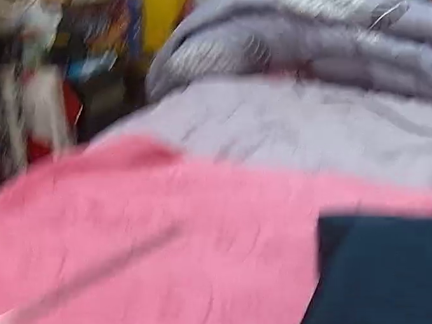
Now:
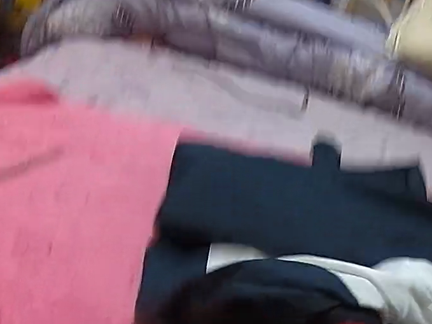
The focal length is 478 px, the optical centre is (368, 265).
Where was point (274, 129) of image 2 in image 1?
out of view
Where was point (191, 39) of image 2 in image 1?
[339, 65]
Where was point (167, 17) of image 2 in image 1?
[307, 44]
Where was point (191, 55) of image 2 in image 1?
[344, 85]
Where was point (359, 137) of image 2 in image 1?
out of view
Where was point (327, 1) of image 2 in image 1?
out of view
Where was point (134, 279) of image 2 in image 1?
out of view
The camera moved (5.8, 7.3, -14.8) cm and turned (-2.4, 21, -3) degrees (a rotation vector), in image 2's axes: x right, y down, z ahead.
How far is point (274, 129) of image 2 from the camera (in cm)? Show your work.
Match in image 1: out of view, so can't triangulate
Depth ≈ 79.2 cm
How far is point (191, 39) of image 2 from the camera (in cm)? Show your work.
Match in image 1: (339, 65)
Lens distortion: too large to triangulate
Depth ≈ 100.5 cm
